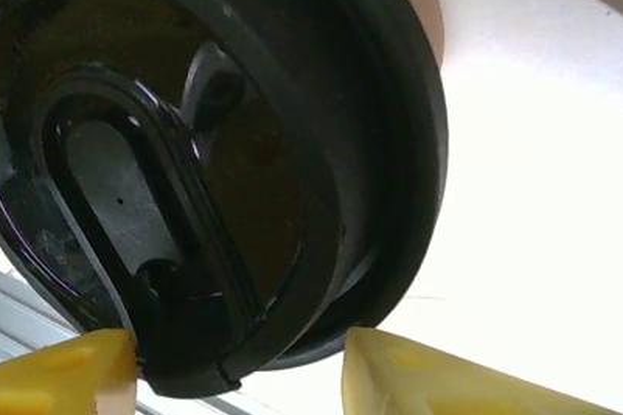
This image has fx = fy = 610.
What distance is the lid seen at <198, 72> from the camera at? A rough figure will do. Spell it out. three inches
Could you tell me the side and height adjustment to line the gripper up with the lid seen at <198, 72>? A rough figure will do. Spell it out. zero inches to the left and two inches up
